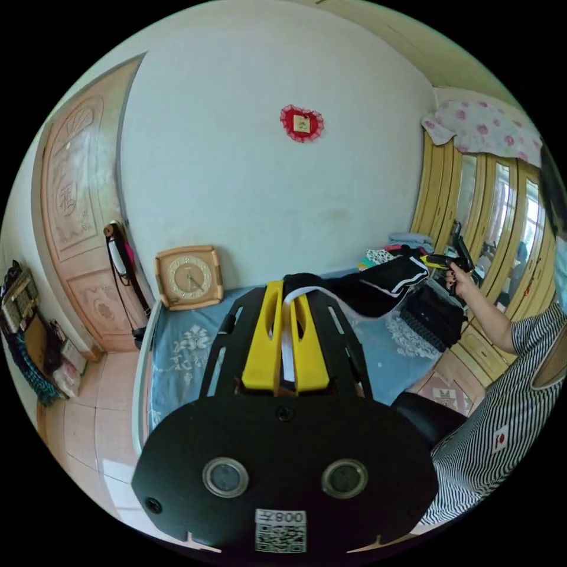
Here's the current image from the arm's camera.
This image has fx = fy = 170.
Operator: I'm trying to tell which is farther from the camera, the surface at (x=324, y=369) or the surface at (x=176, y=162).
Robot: surface at (x=176, y=162)
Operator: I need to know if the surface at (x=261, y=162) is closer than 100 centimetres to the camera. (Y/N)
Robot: Y.
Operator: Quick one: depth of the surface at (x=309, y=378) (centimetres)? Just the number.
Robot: 6.3
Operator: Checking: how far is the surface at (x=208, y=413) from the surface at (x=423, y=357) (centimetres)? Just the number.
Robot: 102.3
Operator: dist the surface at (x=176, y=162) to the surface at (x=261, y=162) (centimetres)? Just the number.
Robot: 43.1
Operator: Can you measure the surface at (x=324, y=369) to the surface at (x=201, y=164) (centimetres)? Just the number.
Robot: 93.7
